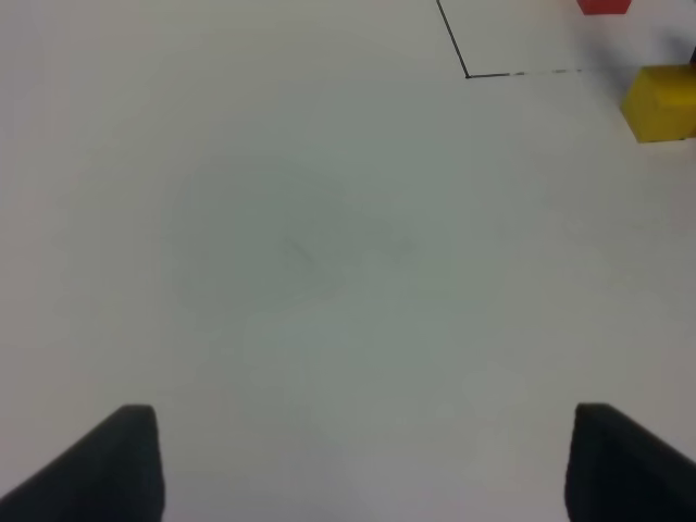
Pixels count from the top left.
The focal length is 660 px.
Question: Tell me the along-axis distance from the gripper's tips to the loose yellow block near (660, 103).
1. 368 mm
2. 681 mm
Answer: 1

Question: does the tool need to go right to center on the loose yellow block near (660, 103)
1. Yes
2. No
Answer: 1

